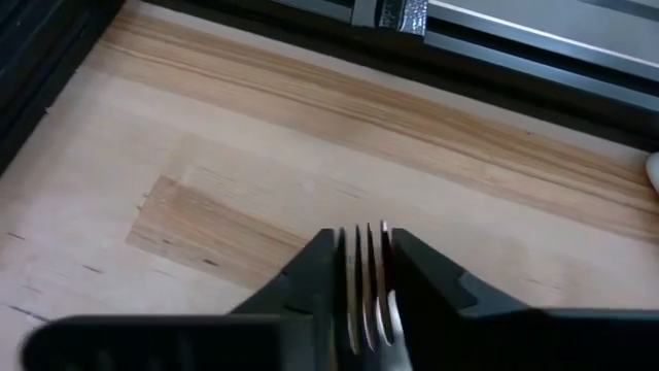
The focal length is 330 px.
Operator: I'm wondering how far the point at x=427, y=238 is from the point at x=149, y=93. (in cm) Number only.
Robot: 11.0
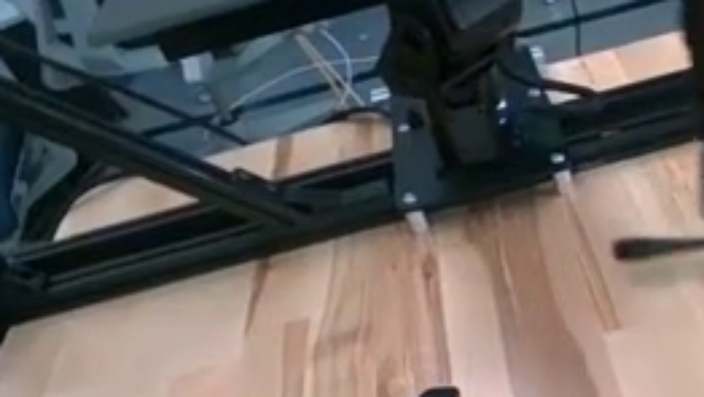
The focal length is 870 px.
Operator: I'm wondering how far the point at x=221, y=213 is from the point at x=307, y=285. (in cm) Number only.
Robot: 11.4
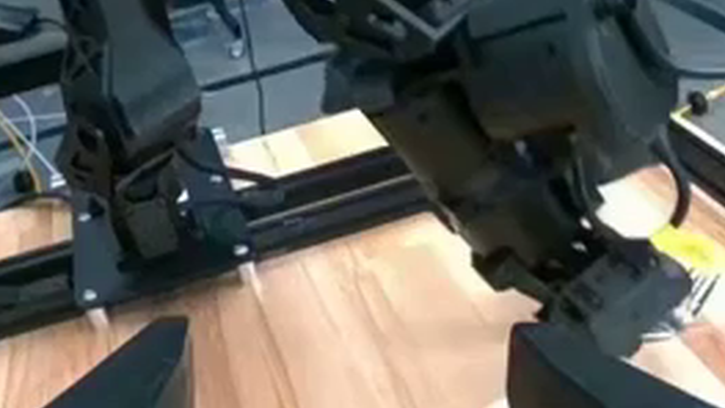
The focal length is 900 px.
Operator: I'm wondering how far the point at x=111, y=398 is from the point at x=202, y=379. (in cm) Number only.
Robot: 47.4
